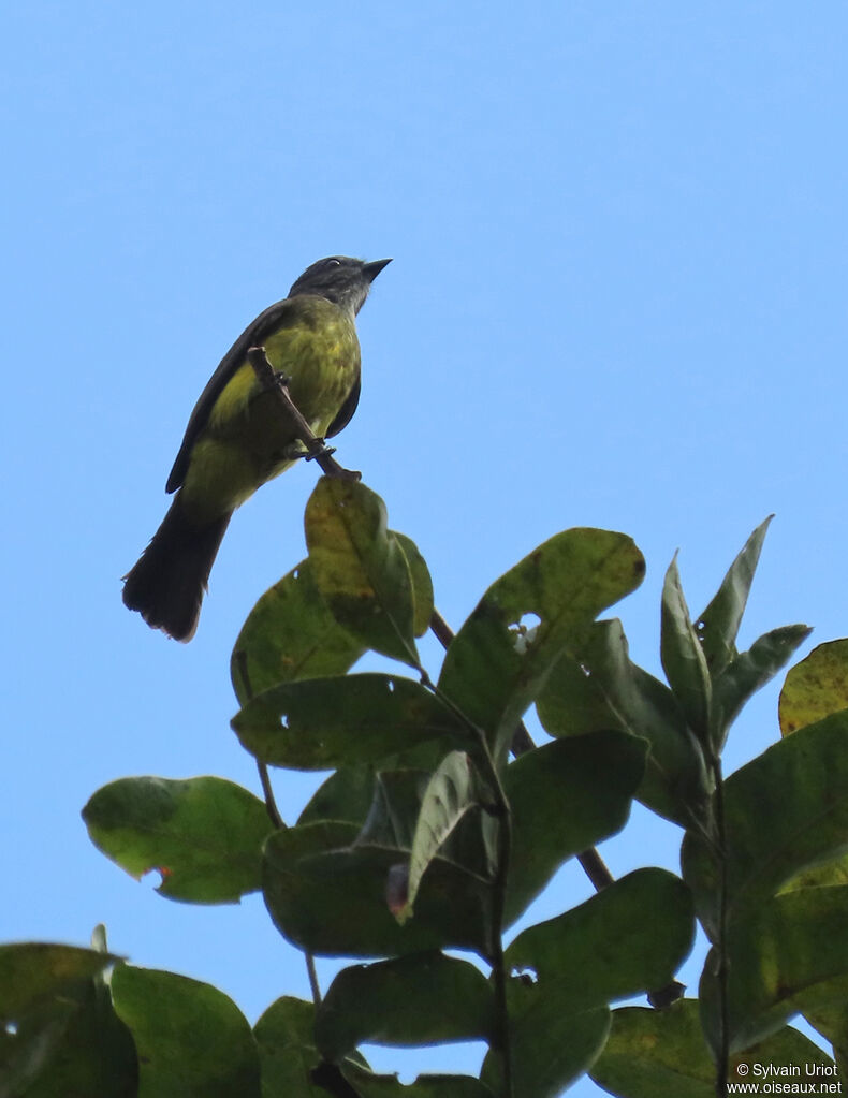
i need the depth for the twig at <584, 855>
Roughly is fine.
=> Close to 71 cm.
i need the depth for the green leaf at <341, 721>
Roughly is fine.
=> Close to 67 cm.
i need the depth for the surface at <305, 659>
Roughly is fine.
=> Close to 71 cm.
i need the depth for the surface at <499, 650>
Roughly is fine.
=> Close to 67 cm.
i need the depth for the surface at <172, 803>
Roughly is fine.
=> Close to 69 cm.
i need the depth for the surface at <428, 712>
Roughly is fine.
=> Close to 67 cm.
